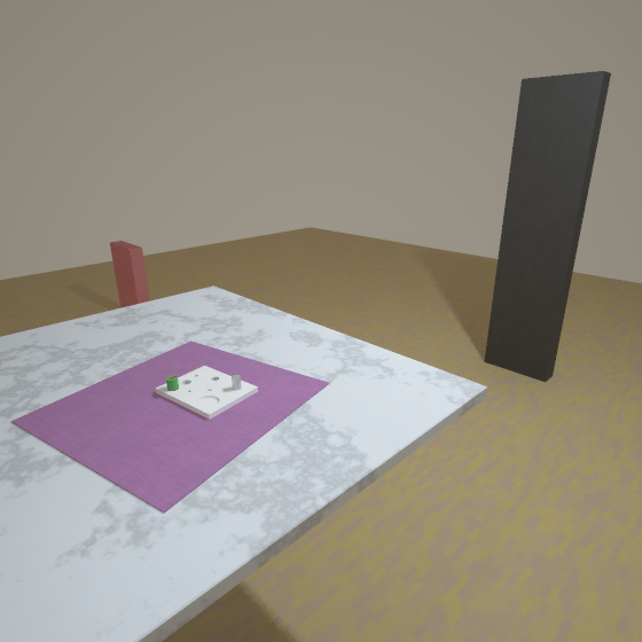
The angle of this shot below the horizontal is 21°.
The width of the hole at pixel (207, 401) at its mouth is 0.05 meters.
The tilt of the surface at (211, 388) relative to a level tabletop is 0°.
